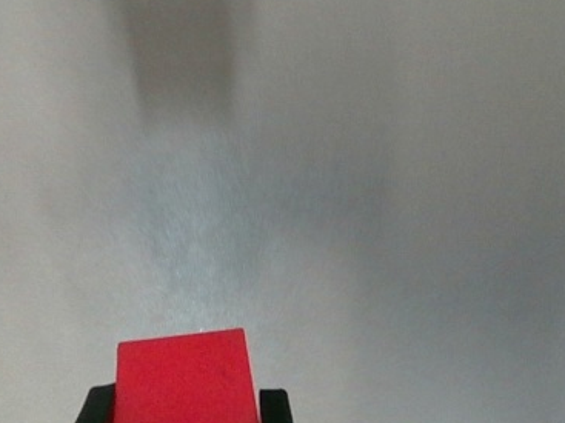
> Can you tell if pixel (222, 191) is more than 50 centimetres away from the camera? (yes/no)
No
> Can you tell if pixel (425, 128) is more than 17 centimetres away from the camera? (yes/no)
Yes
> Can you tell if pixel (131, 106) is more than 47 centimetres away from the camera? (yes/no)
No
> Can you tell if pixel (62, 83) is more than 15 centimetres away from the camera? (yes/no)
Yes
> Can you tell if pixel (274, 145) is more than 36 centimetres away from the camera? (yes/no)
No
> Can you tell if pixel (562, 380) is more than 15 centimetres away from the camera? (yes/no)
Yes
